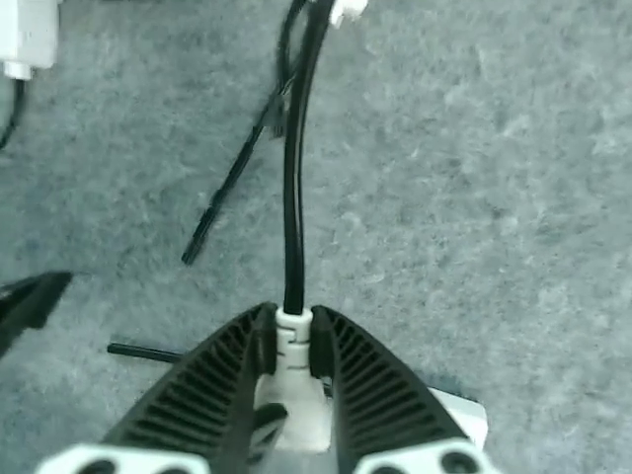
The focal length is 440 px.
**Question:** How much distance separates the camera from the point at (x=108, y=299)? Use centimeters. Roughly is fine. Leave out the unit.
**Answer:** 23

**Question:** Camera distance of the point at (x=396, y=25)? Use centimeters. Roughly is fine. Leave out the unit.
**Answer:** 20

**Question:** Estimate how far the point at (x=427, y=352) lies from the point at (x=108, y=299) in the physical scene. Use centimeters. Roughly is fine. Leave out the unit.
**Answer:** 16

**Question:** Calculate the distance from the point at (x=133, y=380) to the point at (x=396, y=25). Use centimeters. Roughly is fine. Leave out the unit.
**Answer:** 21

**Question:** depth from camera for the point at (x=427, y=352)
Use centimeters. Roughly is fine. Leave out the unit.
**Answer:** 20

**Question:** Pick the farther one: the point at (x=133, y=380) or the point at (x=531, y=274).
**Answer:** point at (x=133, y=380)

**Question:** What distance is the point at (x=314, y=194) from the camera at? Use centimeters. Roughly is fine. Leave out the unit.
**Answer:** 21

